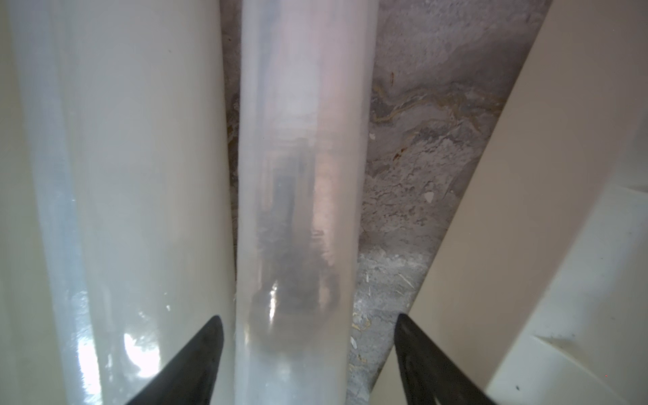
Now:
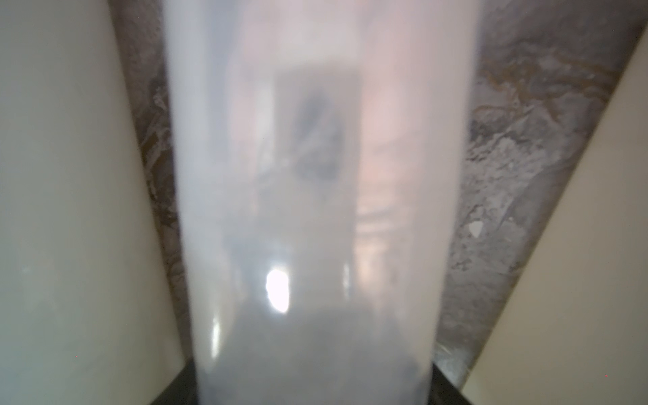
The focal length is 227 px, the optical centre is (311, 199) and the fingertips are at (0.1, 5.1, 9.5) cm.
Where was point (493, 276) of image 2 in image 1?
[441, 231]
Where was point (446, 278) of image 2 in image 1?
[410, 230]
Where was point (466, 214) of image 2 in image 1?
[422, 187]
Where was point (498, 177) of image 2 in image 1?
[443, 163]
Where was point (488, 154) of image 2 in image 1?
[436, 148]
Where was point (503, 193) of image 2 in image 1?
[446, 174]
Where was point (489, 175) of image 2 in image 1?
[437, 162]
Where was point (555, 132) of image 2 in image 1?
[477, 137]
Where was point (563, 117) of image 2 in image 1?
[482, 128]
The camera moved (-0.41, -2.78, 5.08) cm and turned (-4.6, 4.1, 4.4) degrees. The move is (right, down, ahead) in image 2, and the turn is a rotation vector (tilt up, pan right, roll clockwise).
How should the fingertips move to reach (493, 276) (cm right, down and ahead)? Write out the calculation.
In image 1: (441, 231)
Lens distortion: small
Corrected for the turn = (441, 231) rotated by (4.6, -4.1, -4.4) degrees = (421, 203)
Disparity in y = 203 - 276 = -73 px
Pixels from centre = 203 - 199 = 4 px
Depth = (focal length * move down - pixels from centre * move ahead) / disparity = (227 * (-2.78) - 4 * 5.08) / (-73) = (-631.06 - 20.32) / (-73) = -651.38 / (-73) = 8.9 cm
Right of the camera: about 7.2 cm
Down from the camera: about 2.8 cm
From the fingertips = (right, down, depth) - fingertips = (7.2, 2.8, 8.9) - (0.1, 5.1, 9.5) = (7.1, -2.3, -0.6) cm
Between the fingers? no
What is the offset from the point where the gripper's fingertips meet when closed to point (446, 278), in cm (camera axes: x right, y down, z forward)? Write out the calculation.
In image 1: (410, 230)
Lens distortion: small
Corrected for the turn = (410, 230) rotated by (4.6, -4.1, -4.4) degrees = (392, 204)
Disparity in y = 204 - 278 = -74 px
Pixels from centre = 204 - 199 = 5 px
Depth = (focal length * move down - pixels from centre * move ahead) / disparity = (227 * (-2.78) - 5 * 5.08) / (-74) = (-631.06 - 25.4) / (-74) = -656.46 / (-74) = 8.9 cm
Right of the camera: about 5.3 cm
Down from the camera: about 2.9 cm
From the fingertips = (right, down, depth) - fingertips = (5.3, 2.9, 8.9) - (0.1, 5.1, 9.5) = (5.2, -2.2, -0.6) cm
Between the fingers? no
